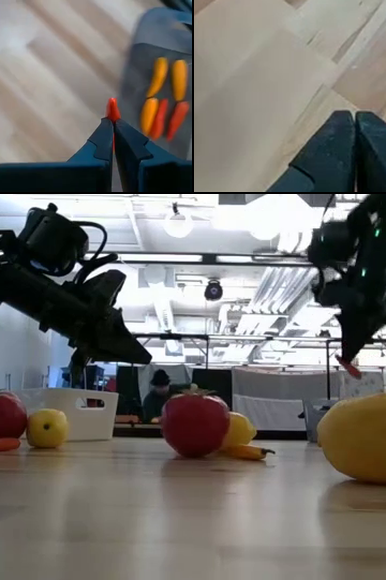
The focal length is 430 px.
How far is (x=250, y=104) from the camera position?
24.8cm

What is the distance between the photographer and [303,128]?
251mm

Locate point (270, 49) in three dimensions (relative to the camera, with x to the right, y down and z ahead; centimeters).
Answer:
(-1.2, -3.0, 27.6)

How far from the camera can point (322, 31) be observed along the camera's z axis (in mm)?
303

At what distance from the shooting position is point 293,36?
289 mm

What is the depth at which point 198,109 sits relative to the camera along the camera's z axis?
0.23 m

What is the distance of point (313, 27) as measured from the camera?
0.30 meters

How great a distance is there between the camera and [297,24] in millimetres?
297

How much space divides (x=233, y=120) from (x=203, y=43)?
0.179ft

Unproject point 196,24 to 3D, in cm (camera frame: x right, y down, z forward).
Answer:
(-5.7, -4.4, 26.8)

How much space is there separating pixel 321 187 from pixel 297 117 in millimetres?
186

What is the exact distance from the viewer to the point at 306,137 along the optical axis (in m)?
0.25

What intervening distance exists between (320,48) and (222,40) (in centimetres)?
6.6

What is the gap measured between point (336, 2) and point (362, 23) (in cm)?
2.6

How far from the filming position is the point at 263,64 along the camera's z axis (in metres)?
0.27

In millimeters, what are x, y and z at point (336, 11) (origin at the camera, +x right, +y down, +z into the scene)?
(35, -64, 320)
